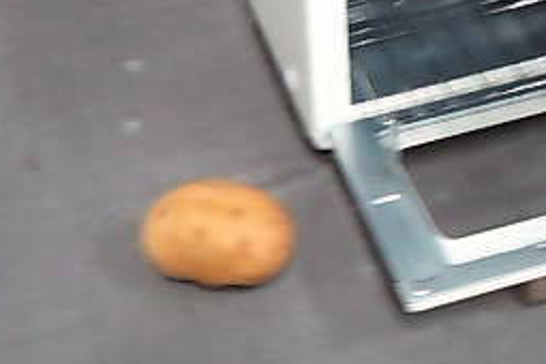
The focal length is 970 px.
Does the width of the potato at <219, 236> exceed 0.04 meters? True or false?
True
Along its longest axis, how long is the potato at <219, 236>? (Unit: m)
0.096
